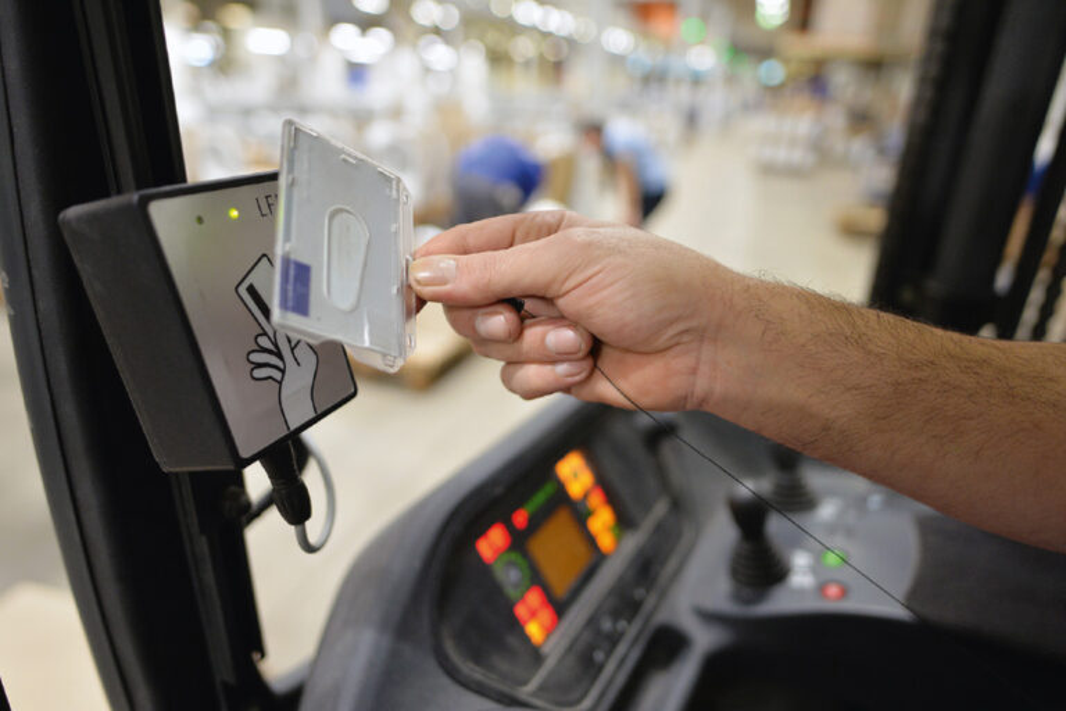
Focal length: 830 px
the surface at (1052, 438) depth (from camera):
35.7 centimeters
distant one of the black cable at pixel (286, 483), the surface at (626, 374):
the surface at (626, 374)
